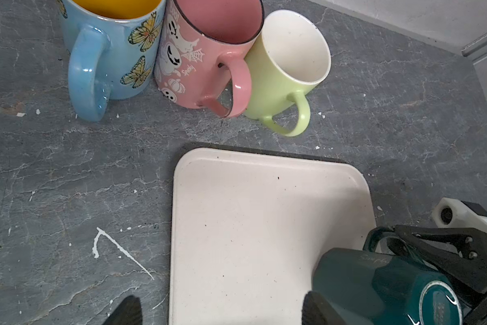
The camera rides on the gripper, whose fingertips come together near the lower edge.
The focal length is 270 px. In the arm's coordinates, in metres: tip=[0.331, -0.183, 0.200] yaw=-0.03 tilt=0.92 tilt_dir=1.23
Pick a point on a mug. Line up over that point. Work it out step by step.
Mug: at (381, 296)
Where the gripper would land: (151, 292)
Gap right in the picture ≈ 0.187 m
Gap up in the picture ≈ -0.004 m
Picture right, in the arm's axes = (cos(yaw), sin(yaw)) = (cos(-0.03), sin(-0.03)) = (1.000, -0.030)
Picture up, in the arm's axes = (-sin(yaw), cos(yaw)) = (0.030, 1.000)
Move = gap right × picture right + gap up × picture up = 0.187 × (1.000, -0.030) + (-0.004) × (0.030, 1.000) = (0.187, -0.010) m
Goal = tip + move = (0.331, -0.183) + (0.187, -0.010) = (0.518, -0.193) m
Length of the move = √(0.187² + (-0.010)²) = 0.187 m
Already lined up (within 0.02 m)? 0.187 ≥ 0.02, so no
